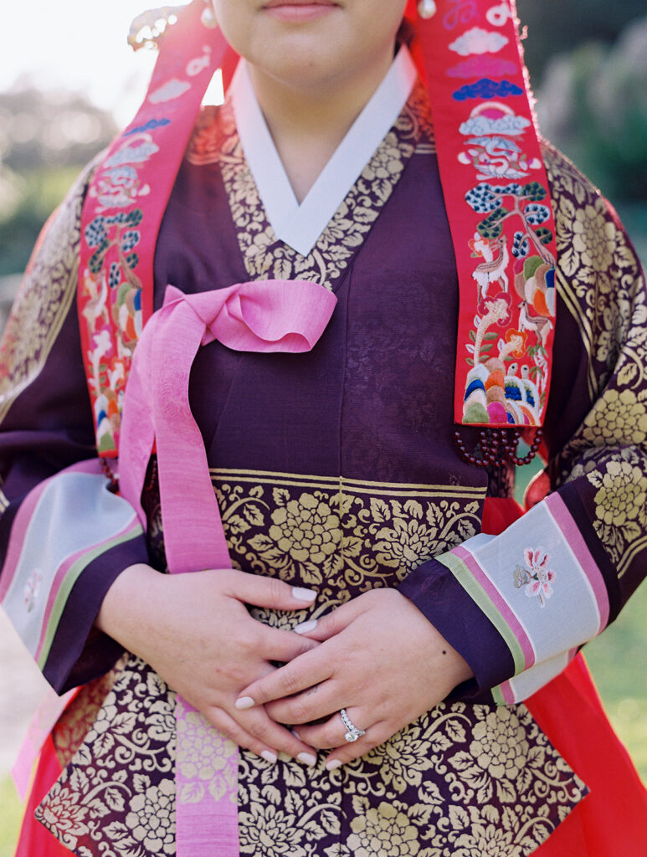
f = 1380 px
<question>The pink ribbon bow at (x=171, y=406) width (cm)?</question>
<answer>The pink ribbon bow at (x=171, y=406): about 13.2cm.</answer>
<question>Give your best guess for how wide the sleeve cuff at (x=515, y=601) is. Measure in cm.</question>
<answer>Looks like 12.2cm.</answer>
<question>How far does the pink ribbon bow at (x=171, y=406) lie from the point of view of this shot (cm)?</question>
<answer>Around 100.6cm.</answer>
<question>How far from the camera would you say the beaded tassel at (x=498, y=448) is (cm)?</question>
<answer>I'd say 103.2cm.</answer>
